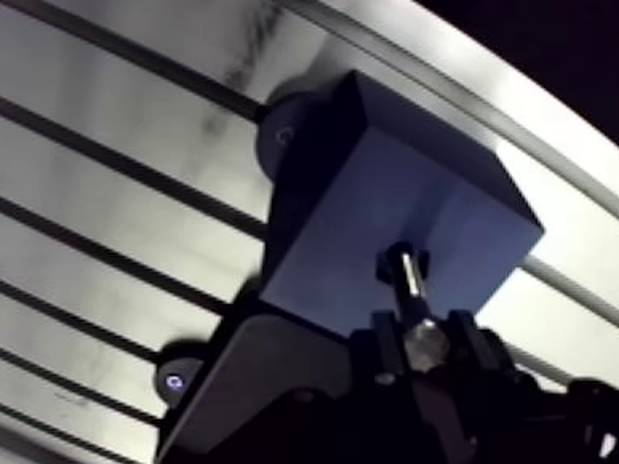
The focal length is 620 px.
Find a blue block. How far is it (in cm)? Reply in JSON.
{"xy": [389, 180], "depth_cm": 19.5}
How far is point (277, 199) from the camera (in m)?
0.26
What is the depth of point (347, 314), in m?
0.22
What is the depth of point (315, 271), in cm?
21.3
